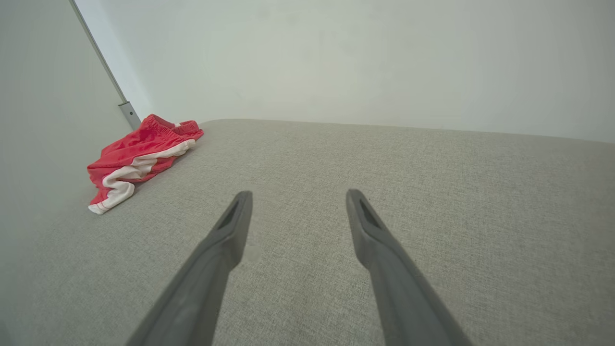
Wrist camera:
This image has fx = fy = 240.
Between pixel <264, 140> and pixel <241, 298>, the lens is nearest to pixel <241, 298>.
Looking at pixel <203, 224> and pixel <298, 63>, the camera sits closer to pixel <203, 224>.
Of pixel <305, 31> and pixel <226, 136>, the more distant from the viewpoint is pixel <305, 31>.
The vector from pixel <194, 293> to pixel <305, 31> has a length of 24 inches.
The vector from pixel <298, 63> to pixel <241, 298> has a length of 22 inches.
